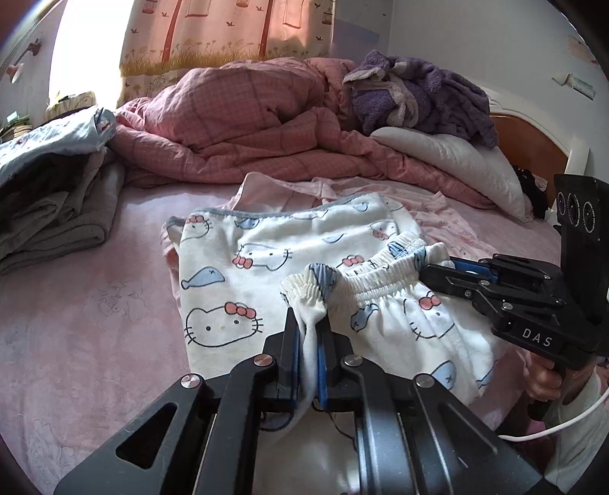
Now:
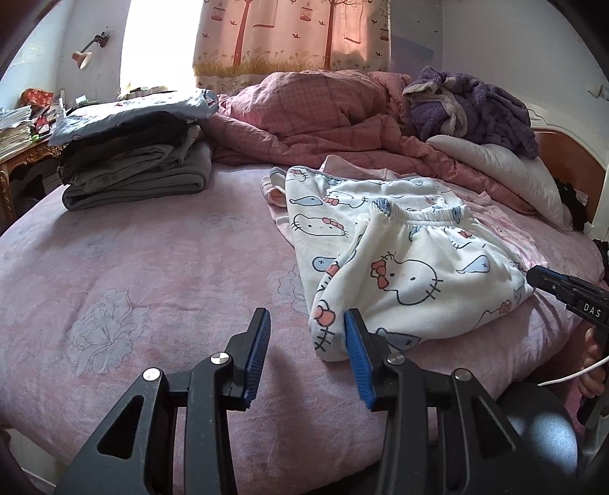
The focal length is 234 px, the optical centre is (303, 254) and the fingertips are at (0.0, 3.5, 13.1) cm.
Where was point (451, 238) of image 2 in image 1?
[413, 319]
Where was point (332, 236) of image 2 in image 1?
[239, 341]
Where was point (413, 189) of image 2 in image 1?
[355, 217]
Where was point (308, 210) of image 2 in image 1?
[207, 295]
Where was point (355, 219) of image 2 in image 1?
[274, 290]
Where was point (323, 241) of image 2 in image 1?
[226, 354]
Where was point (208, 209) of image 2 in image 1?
[109, 276]
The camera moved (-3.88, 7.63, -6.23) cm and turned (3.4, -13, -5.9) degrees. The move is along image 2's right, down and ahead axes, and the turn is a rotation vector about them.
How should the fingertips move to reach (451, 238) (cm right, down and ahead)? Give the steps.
Same point in image 1: (413, 319)
Lens distortion: too large to triangulate
Depth ≈ 17.1 cm
Right of the camera ≈ 12.6 cm
Down from the camera ≈ -1.4 cm
Offset = (right, down, depth) - fingertips = (12.6, -1.4, 17.1) - (0.0, 3.5, 13.1) = (12.6, -4.9, 4.0) cm
Between the fingers? no
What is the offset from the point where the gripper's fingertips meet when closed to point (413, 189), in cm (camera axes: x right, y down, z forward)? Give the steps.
Same point in image 1: (355, 217)
Lens distortion: too large to triangulate
Depth ≈ 29.5 cm
Right of the camera ≈ 15.4 cm
Down from the camera ≈ -9.2 cm
Offset = (right, down, depth) - fingertips = (15.4, -9.2, 29.5) - (0.0, 3.5, 13.1) = (15.4, -12.7, 16.4) cm
Between the fingers? no
